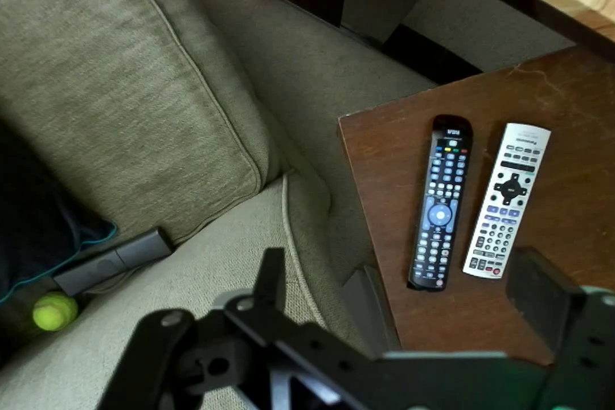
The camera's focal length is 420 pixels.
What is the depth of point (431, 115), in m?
0.50
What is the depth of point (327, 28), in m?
1.05
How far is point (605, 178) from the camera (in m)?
0.51
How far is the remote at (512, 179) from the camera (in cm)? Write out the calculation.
True size ≈ 19.1 cm
Edges: (482, 277), (529, 125)
Size in the image = √((529 - 482)² + (277 - 125)²) = 159 px
Distance from the camera = focal length · true size / size in the image = 420 · 19.1 / 159 = 50.5 cm
